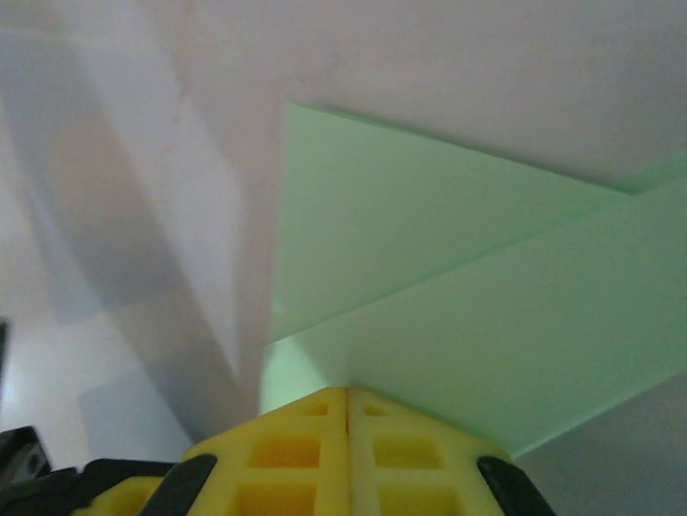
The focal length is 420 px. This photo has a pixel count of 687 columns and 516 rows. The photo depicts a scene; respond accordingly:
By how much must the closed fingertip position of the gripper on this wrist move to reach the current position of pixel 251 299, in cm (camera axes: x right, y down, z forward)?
(-2.6, -2.2, 2.2)

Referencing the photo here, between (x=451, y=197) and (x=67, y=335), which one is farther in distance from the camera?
(x=67, y=335)

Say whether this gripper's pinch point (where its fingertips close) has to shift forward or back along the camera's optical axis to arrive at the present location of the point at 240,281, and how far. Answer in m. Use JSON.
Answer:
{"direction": "forward", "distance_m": 0.023}

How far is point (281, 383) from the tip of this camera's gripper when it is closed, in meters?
0.026

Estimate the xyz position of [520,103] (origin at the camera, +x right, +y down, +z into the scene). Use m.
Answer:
(0.027, -0.023, 0.063)

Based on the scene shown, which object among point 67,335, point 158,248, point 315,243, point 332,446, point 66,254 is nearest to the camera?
point 332,446

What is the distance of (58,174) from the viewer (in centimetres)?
18.0

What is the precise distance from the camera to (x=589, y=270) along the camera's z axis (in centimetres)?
6.1

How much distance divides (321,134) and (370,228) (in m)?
0.022

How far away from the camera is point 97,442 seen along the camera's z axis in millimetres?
247

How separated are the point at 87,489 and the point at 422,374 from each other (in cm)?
10.9

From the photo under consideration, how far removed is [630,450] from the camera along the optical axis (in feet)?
0.212

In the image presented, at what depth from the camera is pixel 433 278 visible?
3.02 inches

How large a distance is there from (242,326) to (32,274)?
0.191 metres

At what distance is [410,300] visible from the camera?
80 mm

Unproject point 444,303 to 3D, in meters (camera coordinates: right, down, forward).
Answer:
(0.019, 0.008, 0.076)

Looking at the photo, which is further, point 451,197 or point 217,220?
point 217,220

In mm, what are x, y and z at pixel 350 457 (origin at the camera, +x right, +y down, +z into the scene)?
(1, 30, 64)

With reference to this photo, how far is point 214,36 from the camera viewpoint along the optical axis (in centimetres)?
10.0

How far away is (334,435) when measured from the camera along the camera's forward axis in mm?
70

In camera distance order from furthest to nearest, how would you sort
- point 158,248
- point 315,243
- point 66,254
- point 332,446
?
point 66,254 → point 158,248 → point 315,243 → point 332,446

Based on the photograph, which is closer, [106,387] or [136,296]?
[136,296]

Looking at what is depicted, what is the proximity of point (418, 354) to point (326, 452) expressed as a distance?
0.087 feet

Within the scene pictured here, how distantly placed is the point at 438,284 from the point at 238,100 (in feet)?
0.210

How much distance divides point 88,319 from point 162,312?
76 mm

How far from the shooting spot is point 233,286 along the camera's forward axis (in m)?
0.120

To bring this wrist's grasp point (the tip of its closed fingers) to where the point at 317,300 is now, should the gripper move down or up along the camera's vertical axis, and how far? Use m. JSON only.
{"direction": "up", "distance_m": 0.024}
